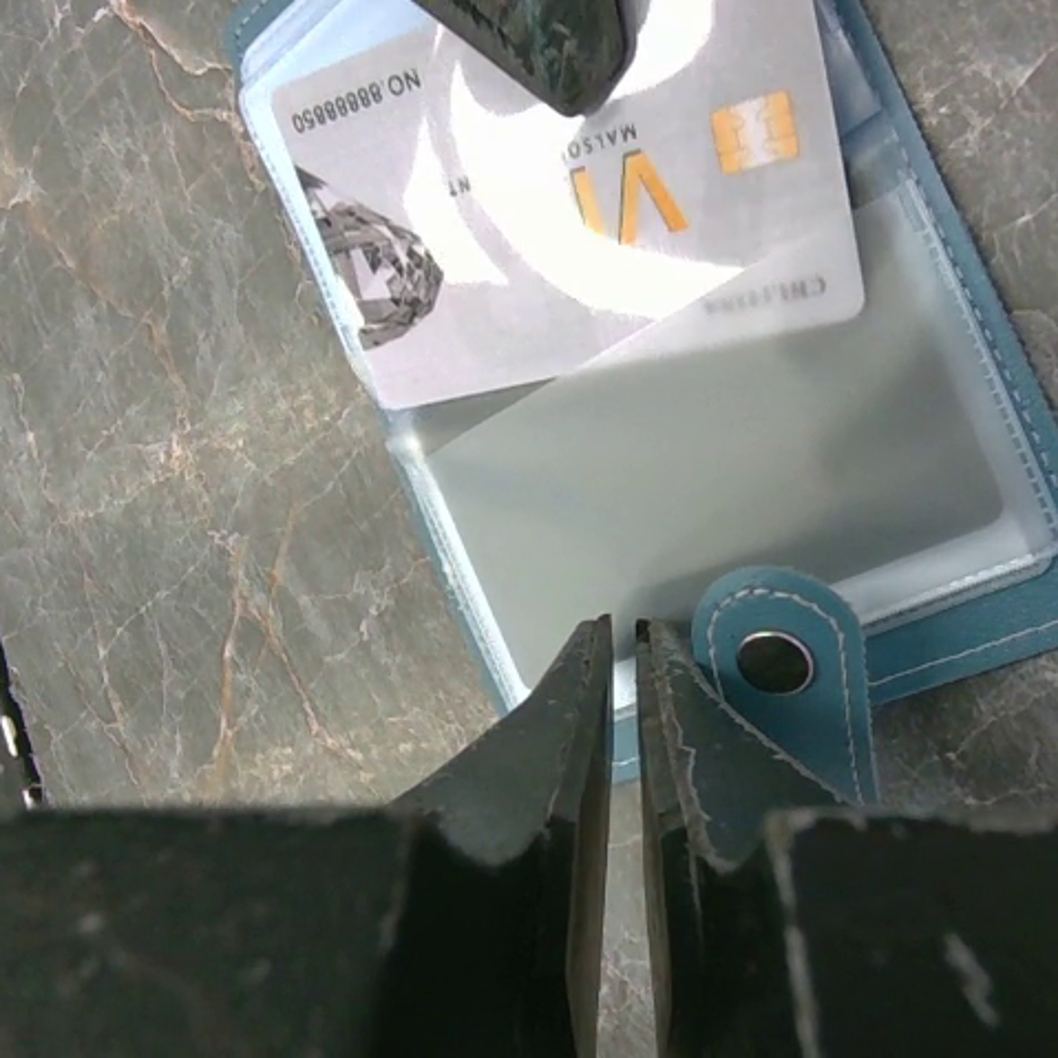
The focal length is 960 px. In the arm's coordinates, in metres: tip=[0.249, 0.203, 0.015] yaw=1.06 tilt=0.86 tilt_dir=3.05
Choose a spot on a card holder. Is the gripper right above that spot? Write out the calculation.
Card holder: pixel (842, 451)
Spot straight below the gripper: (650, 625)
Error right in the image ≈ 0.032 m
Error up in the image ≈ 0.029 m
Image right, in the arm's axes = (cos(yaw), sin(yaw)) = (cos(1.06), sin(1.06)) = (0.489, 0.872)
Image up, in the arm's axes = (-sin(yaw), cos(yaw)) = (-0.872, 0.489)
Move = error right · image right + error up · image up = 0.032 · (0.489, 0.872) + 0.029 · (-0.872, 0.489) = (-0.010, 0.042) m
New position = tip + move = (0.249, 0.203) + (-0.010, 0.042) = (0.239, 0.245) m
Distance to move = √((-0.010)² + 0.042²) = 0.043 m
Lined up (within 0.02 m)? 0.043 ≥ 0.02, so no
